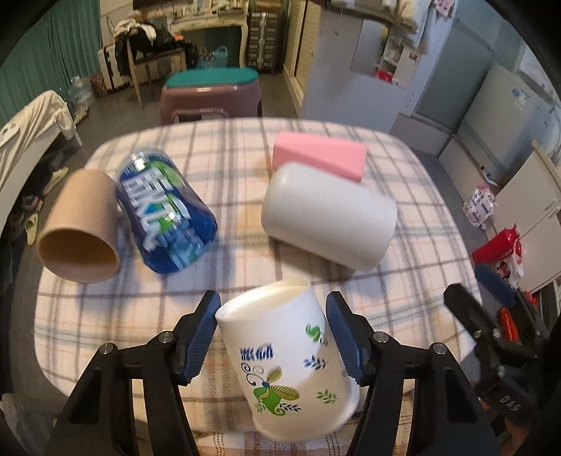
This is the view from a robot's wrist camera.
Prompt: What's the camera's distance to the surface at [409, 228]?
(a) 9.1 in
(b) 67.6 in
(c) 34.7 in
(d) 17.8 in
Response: a

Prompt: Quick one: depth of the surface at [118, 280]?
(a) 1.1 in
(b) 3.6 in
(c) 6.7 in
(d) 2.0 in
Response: c

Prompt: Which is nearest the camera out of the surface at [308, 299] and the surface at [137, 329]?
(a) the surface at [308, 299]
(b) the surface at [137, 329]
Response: a

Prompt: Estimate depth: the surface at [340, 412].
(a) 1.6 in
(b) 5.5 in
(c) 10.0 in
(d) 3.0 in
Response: d

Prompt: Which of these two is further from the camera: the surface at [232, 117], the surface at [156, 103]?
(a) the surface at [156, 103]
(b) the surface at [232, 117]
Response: a

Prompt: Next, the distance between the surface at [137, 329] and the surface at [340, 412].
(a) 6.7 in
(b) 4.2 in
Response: a

